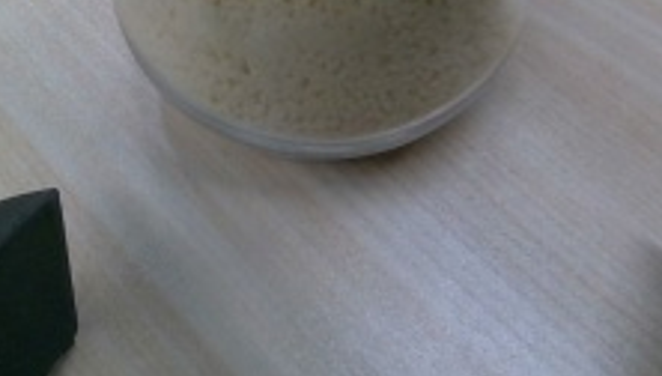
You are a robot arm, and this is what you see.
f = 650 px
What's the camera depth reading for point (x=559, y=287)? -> 0.121 meters.
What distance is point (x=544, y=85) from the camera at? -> 0.142 meters.
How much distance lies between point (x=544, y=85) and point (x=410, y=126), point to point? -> 0.046 meters.
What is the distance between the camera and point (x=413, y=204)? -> 0.128 meters.
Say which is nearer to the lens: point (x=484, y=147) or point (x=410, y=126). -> Point (x=410, y=126).
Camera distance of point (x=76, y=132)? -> 0.132 meters.
